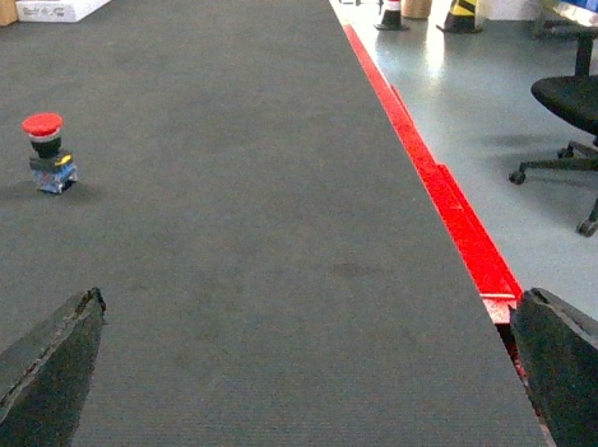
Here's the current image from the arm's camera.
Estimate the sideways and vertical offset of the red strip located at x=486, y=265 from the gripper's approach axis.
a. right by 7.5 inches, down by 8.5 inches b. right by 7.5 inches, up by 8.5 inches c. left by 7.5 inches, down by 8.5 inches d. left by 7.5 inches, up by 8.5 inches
a

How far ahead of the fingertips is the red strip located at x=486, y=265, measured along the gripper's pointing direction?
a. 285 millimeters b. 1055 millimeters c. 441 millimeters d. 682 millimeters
a

